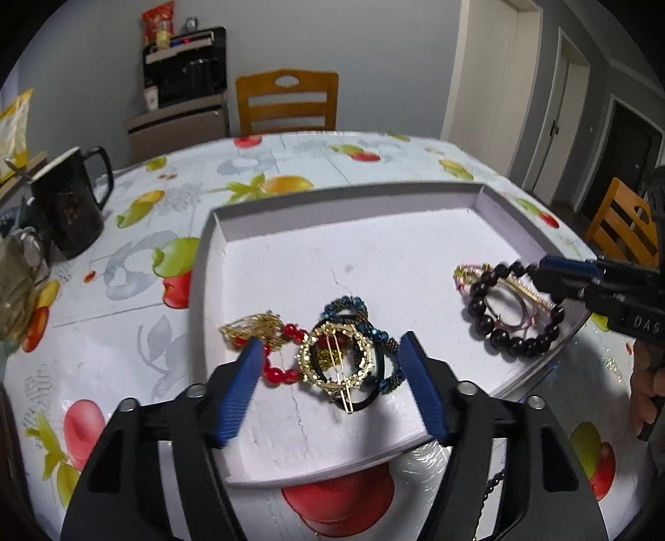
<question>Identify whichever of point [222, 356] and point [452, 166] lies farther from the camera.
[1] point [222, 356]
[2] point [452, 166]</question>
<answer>2</answer>
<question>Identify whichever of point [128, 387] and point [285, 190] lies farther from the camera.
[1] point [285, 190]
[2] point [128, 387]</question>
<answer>1</answer>
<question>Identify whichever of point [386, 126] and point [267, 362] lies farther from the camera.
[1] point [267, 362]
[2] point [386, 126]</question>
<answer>2</answer>
